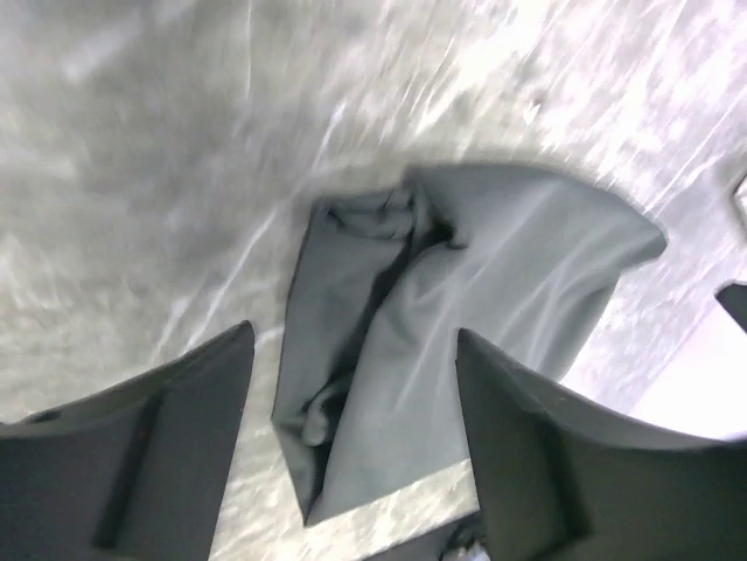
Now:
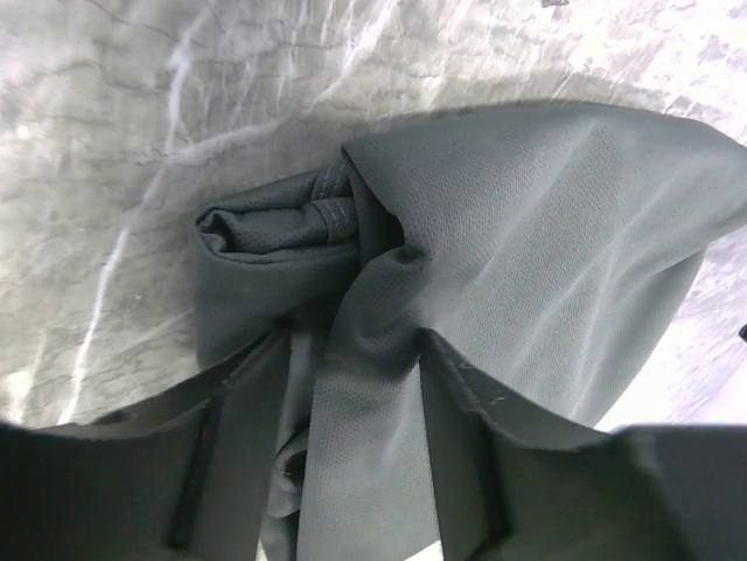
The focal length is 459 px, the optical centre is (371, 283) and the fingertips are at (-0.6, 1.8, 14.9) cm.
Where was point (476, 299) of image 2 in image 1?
[474, 291]
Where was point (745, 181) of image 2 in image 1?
[640, 236]
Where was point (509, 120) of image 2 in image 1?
[508, 174]
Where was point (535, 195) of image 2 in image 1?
[517, 225]
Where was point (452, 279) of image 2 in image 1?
[464, 273]
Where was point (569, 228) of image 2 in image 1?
[534, 252]
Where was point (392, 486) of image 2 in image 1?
[401, 425]
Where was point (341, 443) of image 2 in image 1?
[374, 385]
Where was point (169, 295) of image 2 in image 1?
[284, 259]
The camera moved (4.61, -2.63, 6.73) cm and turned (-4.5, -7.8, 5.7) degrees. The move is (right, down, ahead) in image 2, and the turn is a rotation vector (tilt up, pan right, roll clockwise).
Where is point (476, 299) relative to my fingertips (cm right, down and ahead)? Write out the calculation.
Same point in image 1: (474, 291)
Lens distortion: small
Without the rotation = (474, 291) rotated by (4.5, 7.8, -5.7) degrees = (541, 241)
Shift in x = 541 - 476 = 65 px
Pixels from centre = 541 - 371 = 170 px
Depth = (focal length * move right - pixels from centre * move ahead) / shift = (459 * 4.61 - 170 * 6.73) / 65 = (2115.99 - 1144.1) / 65 = 971.89 / 65 = 15.0 cm
Right of the camera = (x - centre x) * depth / focal length = (476 - 371) * 15.0 / 459 = 3.4 cm
Down from the camera = (y - centre y) * depth / focal length = (299 - 283) * 15.0 / 459 = 0.5 cm
From the fingertips = (right, down, depth) - fingertips = (3.4, 0.5, 15.0) - (-0.6, 1.8, 14.9) = (4.0, -1.3, 0.1) cm
Would the fingertips close on that exact spot? maybe
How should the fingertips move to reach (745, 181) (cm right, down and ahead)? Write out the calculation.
Same point in image 1: (640, 236)
Lens distortion: small
Without the rotation = (640, 236) rotated by (4.5, 7.8, -5.7) degrees = (728, 160)
Shift in y = 160 - 181 = -21 px
Pixels from centre = 160 - 283 = -123 px
Depth = (focal length * move down - pixels from centre * move ahead) / shift = (459 * (-2.63) - (-123) * 6.73) / (-21) = (-1207.17 - (-827.79)) / (-21) = -379.38 / (-21) = 18.1 cm
Right of the camera: about 14.9 cm
Down from the camera: about -4.1 cm
From the fingertips = (right, down, depth) - fingertips = (14.9, -4.1, 18.1) - (-0.6, 1.8, 14.9) = (15.5, -5.9, 3.2) cm
Would the fingertips close on that exact spot? no
